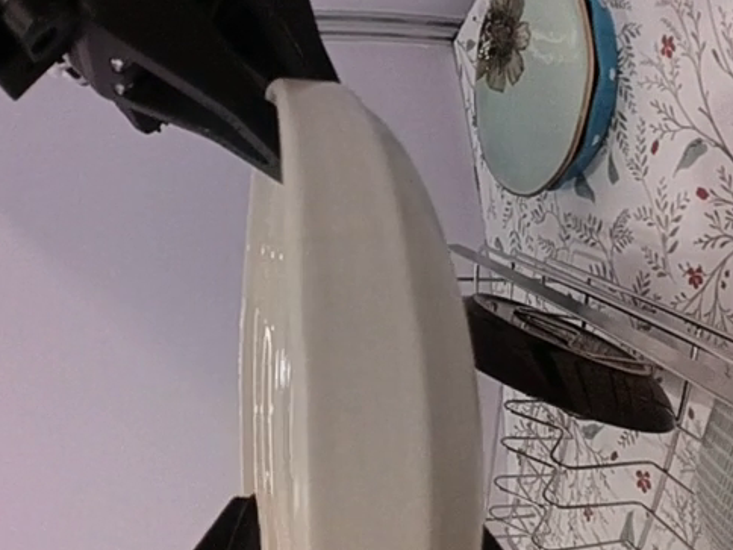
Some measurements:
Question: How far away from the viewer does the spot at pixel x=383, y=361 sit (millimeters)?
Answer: 62 mm

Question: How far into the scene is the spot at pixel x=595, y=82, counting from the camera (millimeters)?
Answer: 296 mm

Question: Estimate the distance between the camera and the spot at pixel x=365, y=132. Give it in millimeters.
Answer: 82 mm

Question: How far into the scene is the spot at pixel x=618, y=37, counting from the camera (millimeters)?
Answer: 300 mm

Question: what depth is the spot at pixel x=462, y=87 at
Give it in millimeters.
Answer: 599 mm

